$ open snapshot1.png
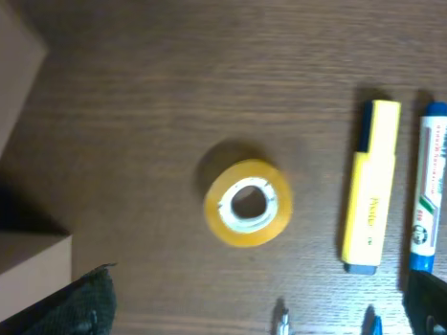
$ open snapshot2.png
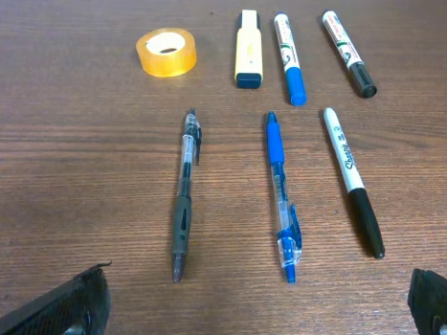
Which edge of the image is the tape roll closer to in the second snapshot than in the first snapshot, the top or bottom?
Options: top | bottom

top

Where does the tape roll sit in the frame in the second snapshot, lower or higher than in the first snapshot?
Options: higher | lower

higher

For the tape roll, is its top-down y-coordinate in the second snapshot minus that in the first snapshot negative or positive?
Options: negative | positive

negative

